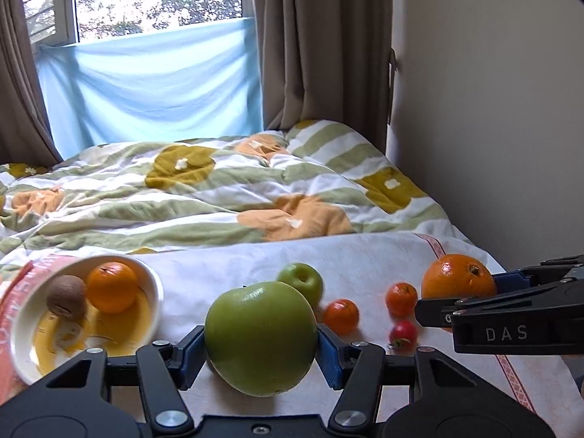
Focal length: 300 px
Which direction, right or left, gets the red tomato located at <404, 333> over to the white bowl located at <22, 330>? Left
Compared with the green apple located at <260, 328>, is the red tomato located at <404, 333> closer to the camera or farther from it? Farther
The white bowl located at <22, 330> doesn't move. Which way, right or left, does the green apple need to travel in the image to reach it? Left
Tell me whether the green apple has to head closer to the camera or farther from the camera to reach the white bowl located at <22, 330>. Farther
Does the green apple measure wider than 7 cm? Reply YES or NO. NO
